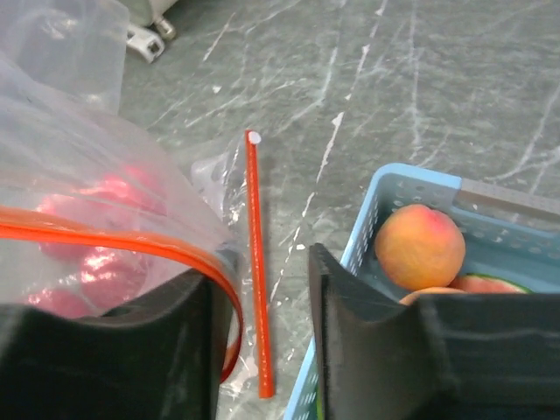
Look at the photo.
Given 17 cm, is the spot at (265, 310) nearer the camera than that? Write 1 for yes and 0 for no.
0
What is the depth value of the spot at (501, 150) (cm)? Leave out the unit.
35.8
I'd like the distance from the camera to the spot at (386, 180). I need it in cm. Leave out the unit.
28.5
